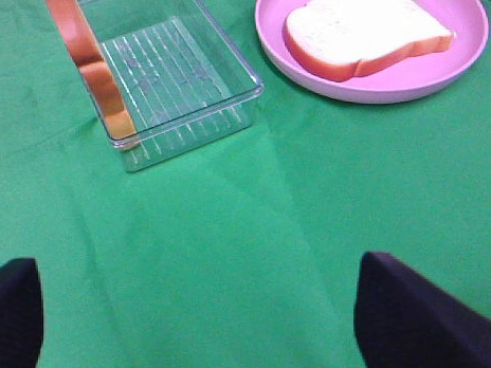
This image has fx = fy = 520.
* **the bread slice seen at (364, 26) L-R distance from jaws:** 6 inches to the right
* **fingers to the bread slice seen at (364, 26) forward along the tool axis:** 16 inches
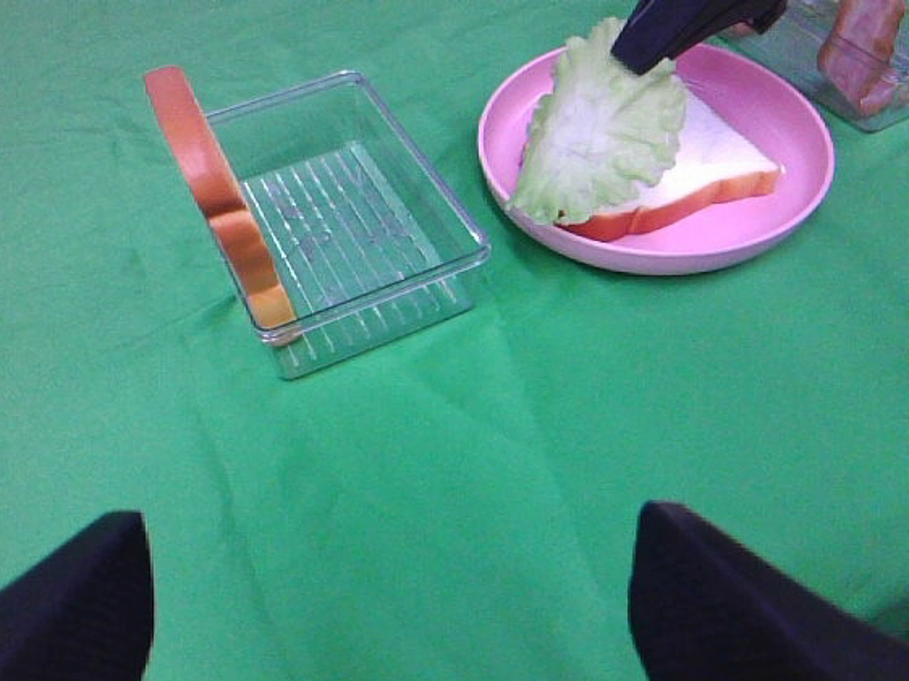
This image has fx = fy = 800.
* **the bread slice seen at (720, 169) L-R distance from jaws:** 8 inches to the right
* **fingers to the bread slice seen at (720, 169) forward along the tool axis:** 15 inches
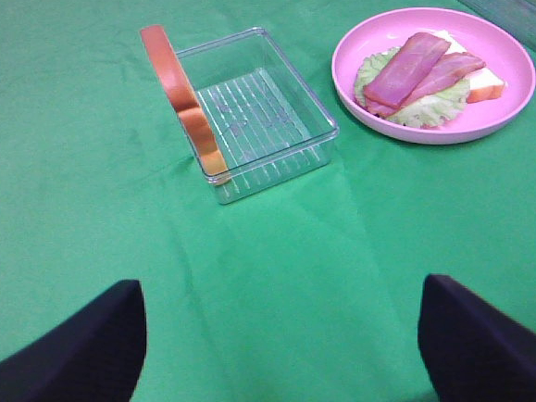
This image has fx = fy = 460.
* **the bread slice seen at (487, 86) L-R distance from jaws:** 9 inches to the right
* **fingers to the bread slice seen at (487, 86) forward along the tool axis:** 15 inches
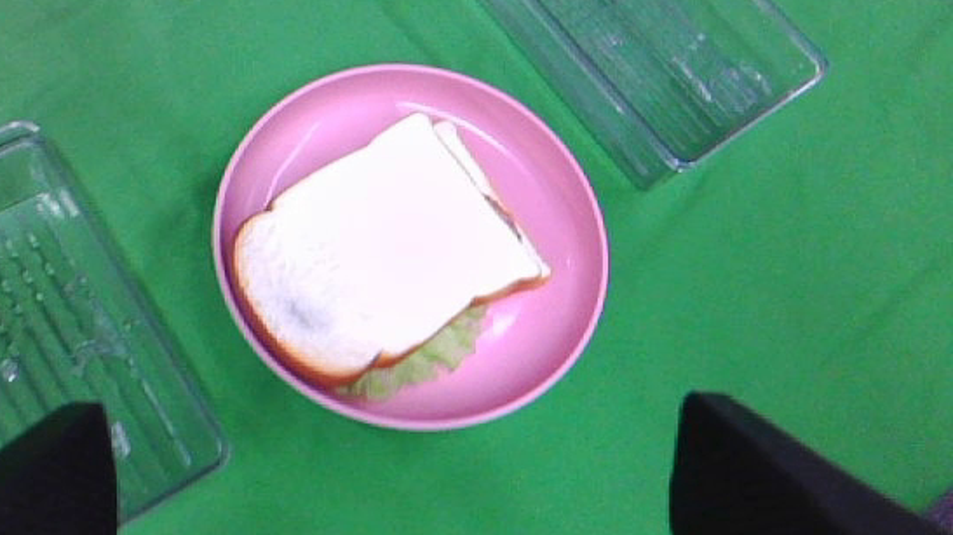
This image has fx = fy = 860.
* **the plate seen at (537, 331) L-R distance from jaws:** 3 inches to the right
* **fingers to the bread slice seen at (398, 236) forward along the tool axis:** 12 inches
